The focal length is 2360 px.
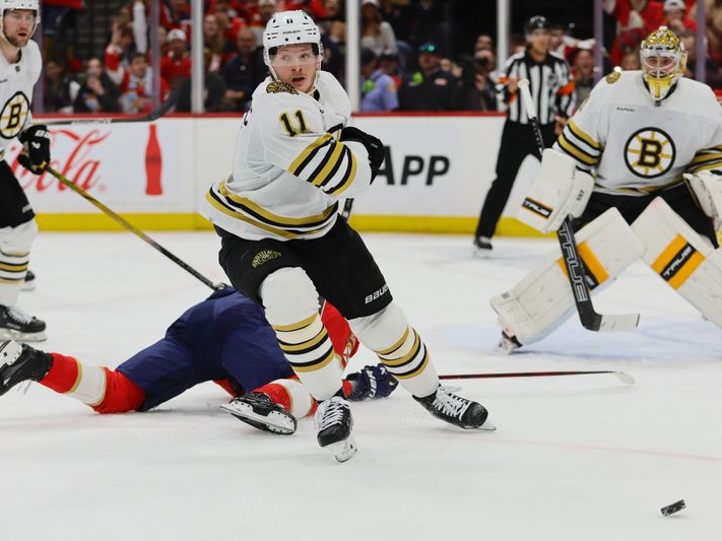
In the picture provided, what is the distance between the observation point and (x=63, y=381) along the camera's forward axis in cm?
529

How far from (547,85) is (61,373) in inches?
277

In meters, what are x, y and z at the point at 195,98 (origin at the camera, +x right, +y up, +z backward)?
(-1.04, 1.08, -14.83)

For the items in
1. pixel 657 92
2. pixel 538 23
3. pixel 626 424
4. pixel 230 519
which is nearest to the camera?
pixel 230 519

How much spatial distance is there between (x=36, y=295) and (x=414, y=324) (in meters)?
2.10

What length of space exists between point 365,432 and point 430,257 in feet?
22.0

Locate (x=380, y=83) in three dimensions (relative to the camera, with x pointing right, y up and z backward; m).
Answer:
(0.12, 1.14, -14.37)

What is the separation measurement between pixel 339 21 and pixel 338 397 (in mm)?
9905

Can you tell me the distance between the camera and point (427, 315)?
8702 mm

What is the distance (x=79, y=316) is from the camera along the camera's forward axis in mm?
8747

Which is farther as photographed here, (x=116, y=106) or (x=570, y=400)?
(x=116, y=106)

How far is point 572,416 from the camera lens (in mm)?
5572

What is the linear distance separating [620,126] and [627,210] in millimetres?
337

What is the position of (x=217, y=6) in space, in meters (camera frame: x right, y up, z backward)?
(-0.93, 1.72, -15.33)

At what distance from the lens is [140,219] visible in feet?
47.0

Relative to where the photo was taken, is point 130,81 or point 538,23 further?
point 130,81

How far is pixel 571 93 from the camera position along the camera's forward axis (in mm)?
12135

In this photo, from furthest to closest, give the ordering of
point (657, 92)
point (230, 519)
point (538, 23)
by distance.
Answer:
point (538, 23)
point (657, 92)
point (230, 519)

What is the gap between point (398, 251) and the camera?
12.4 metres

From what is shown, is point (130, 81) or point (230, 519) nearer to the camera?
point (230, 519)

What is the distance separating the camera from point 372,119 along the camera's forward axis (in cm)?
1391

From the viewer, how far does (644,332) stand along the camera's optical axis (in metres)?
8.00

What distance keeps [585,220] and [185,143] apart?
23.1 feet
